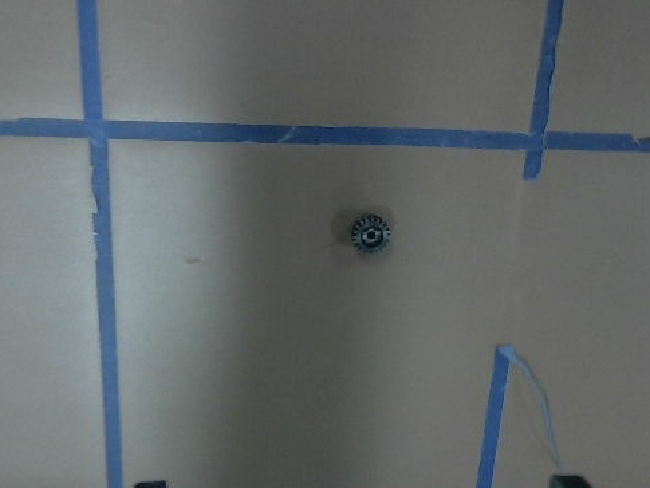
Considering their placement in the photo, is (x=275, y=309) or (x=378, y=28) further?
(x=275, y=309)

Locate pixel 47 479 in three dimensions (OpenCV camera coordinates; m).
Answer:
(-0.178, 0.151, 0.388)

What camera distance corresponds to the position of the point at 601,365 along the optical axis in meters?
0.393

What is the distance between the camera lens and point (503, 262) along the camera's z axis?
370 millimetres

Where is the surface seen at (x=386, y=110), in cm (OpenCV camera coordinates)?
(3.3, -7.3, 34.3)

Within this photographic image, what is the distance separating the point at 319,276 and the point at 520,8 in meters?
0.180

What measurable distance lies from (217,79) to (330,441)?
0.231 metres

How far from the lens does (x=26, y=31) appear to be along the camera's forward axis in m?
0.320

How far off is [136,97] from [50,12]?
0.191ft

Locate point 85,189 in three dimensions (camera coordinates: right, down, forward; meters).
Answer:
(-0.133, -0.030, 0.343)

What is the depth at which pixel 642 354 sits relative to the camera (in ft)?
1.289

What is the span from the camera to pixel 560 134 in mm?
353

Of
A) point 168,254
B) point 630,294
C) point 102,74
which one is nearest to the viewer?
point 102,74

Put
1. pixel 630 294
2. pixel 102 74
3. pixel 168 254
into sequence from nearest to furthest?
pixel 102 74
pixel 168 254
pixel 630 294

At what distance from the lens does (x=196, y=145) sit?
341 millimetres

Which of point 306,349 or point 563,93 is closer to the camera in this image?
point 563,93

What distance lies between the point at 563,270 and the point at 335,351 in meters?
0.144

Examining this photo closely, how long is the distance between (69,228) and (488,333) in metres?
0.255

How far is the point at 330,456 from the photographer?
0.397 meters

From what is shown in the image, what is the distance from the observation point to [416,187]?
35.5 cm

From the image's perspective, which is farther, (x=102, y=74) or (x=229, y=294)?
(x=229, y=294)

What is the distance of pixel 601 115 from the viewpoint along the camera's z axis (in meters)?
0.352

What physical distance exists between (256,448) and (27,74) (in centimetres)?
25.6
